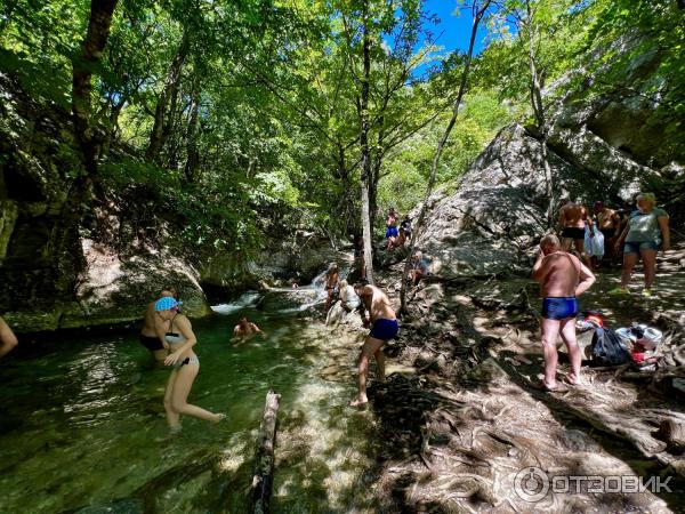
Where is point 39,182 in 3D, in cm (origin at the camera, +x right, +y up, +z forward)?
(-835, 206, 838)

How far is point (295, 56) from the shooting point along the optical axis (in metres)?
8.89

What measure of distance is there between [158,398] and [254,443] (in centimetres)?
253

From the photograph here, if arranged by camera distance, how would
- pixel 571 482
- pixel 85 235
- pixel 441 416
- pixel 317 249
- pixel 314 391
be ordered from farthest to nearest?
pixel 317 249 → pixel 85 235 → pixel 314 391 → pixel 441 416 → pixel 571 482

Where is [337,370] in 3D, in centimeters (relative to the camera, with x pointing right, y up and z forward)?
(-11, -247, 661)

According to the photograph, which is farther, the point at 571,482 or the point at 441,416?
the point at 441,416

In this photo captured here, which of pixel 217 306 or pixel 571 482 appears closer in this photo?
pixel 571 482

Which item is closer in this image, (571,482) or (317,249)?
(571,482)

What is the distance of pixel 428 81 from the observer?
8.67 m

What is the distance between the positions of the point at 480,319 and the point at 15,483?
8441 millimetres

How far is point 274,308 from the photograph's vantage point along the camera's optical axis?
1339 cm

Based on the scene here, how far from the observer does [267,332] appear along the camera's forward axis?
10.1m

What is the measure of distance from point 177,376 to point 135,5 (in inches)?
279

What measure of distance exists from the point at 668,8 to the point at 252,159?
15893mm

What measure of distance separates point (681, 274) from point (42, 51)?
15.2 m

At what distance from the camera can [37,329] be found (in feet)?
27.7

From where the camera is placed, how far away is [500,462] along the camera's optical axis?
10.7 feet

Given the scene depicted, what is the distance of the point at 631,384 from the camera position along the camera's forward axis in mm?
4340

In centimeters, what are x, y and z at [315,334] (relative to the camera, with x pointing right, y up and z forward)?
(-84, -241, 952)

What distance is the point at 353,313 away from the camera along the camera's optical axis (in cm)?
989

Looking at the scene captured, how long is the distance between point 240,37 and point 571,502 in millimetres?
9786

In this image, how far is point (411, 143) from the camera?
1274cm

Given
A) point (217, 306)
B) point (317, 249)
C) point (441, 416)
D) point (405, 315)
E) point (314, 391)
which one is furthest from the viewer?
point (317, 249)
